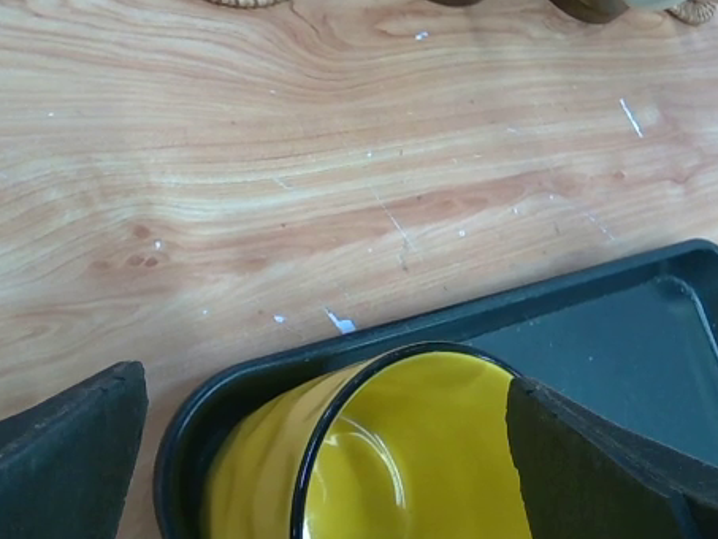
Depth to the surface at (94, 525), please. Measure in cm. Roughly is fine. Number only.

11

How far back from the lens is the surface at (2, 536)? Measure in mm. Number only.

81

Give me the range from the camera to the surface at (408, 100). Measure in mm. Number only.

297

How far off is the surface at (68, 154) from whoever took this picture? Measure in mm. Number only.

208

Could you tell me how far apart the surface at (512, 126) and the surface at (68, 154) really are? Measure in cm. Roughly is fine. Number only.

22

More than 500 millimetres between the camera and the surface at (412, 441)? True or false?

False

